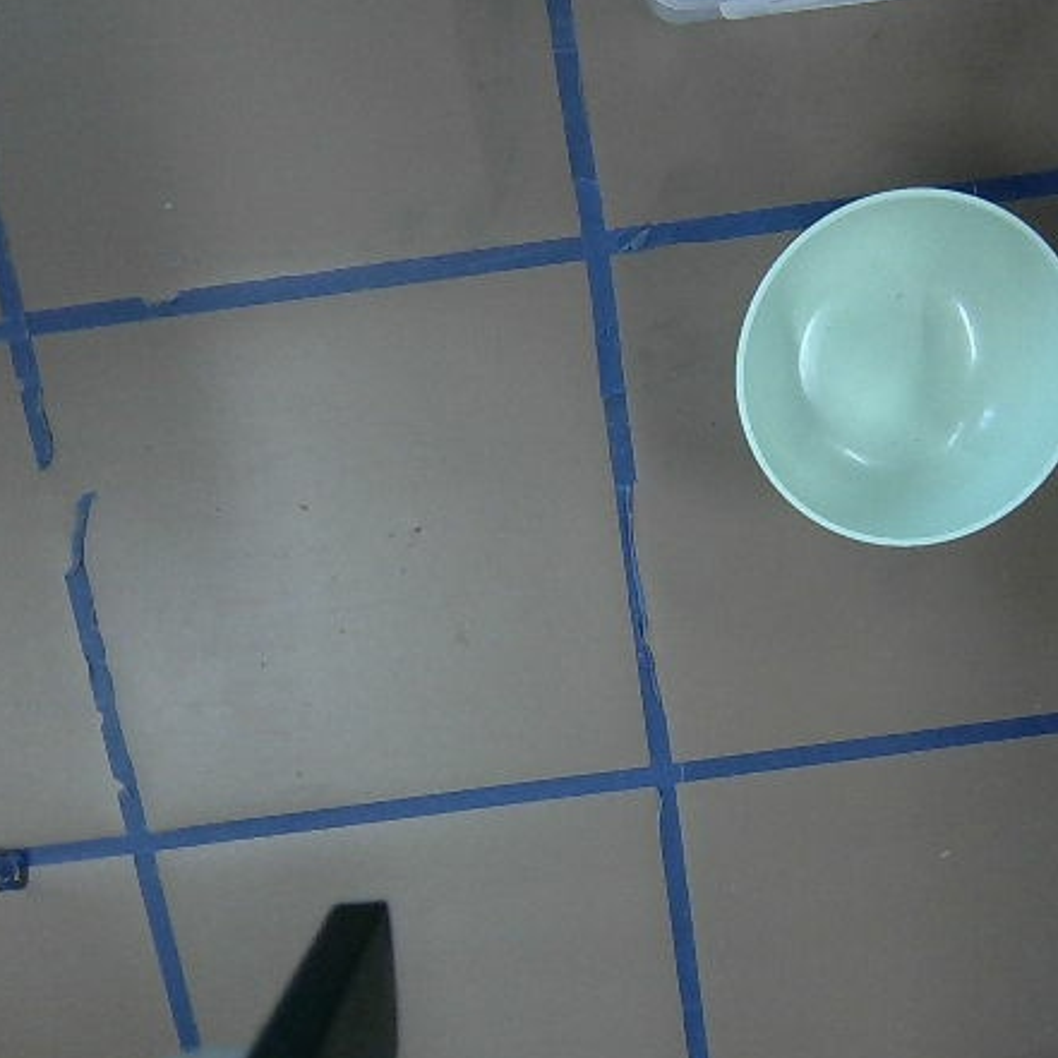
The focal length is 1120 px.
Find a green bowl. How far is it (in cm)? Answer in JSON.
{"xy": [912, 368], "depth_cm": 47.9}
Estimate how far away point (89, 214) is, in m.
0.463
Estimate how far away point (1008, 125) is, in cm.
46.2
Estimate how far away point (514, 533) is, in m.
0.495
